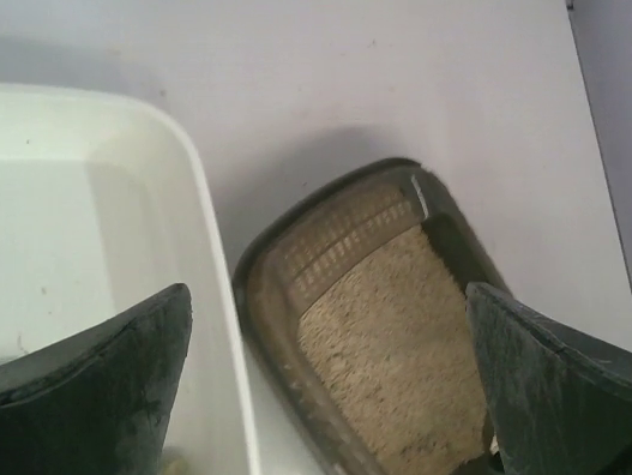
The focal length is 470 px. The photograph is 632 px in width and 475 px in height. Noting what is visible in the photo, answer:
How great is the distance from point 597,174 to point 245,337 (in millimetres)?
641

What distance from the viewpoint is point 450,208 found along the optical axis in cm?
46.5

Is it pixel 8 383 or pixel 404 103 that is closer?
pixel 8 383

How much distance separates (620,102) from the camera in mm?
773

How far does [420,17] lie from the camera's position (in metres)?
0.59

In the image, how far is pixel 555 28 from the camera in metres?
0.73

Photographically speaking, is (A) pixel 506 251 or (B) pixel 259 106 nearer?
(B) pixel 259 106

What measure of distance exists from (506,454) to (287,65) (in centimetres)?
45.5

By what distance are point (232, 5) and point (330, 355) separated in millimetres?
365

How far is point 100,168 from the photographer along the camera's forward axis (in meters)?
0.40

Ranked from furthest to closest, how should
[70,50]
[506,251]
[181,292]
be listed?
[506,251] → [70,50] → [181,292]

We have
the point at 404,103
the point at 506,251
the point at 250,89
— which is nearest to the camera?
the point at 250,89

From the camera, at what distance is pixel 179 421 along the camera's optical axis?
15.57 inches

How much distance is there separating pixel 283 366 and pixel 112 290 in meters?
0.15

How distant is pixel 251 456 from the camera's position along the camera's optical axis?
1.119 ft

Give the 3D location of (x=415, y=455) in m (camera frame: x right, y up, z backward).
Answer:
(0.105, -0.230, -0.488)

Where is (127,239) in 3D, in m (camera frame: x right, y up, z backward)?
(-0.159, -0.001, -0.400)

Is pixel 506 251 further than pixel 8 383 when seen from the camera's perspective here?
Yes

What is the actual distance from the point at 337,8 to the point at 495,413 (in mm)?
519

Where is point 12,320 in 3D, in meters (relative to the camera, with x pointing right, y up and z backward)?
(-0.227, -0.062, -0.355)

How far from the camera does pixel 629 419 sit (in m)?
0.07

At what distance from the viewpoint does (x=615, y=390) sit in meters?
0.07

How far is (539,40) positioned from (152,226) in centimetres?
64.1
